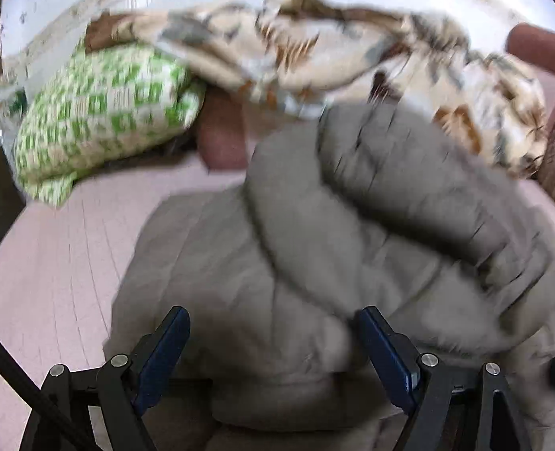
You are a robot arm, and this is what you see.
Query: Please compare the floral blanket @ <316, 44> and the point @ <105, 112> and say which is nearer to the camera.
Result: The point @ <105, 112>
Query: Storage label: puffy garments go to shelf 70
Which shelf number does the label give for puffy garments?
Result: The label says puffy garments go to shelf 70.
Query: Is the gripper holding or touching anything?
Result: The dark fingers are right by the puffy grey fabric, but the photo doesn't clearly show whether they are gripping it.
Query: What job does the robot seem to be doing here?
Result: It seems to be handling a piece of clothing, perhaps to fold it or tidy it up.
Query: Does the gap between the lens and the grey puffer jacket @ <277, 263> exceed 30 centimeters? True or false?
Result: False
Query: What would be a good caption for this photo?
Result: A puffy grey garment lies bunched up in front of dark gripper fingers, with patterned fabrics behind it.
